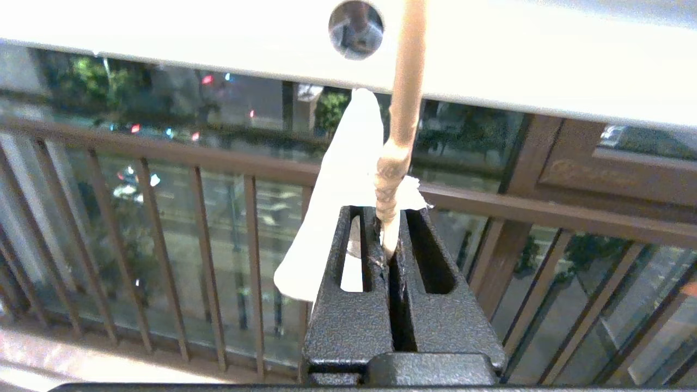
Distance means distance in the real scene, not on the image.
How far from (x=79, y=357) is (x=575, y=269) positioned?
1576 mm

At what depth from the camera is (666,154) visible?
1.911 ft

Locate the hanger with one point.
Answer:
[405, 108]

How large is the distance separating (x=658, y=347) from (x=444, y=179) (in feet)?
2.05

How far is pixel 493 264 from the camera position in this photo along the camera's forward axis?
29.72 inches

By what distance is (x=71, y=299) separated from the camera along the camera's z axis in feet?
3.81

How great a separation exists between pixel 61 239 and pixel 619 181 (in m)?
1.39

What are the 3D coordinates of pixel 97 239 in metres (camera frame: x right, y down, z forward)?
(-0.711, 0.122, 0.993)

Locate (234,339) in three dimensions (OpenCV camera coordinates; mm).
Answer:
(-361, 454, 1113)

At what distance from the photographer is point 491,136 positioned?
650mm

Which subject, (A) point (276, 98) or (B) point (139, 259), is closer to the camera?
(A) point (276, 98)

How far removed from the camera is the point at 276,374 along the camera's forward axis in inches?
44.76

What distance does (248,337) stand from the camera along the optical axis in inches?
42.92

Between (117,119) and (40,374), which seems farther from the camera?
(40,374)

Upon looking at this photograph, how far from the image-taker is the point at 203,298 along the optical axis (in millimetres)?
1027

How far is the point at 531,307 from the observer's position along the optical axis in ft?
2.54

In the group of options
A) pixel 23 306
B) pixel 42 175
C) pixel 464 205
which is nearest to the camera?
pixel 464 205

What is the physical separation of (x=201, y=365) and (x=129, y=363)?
27.1 cm
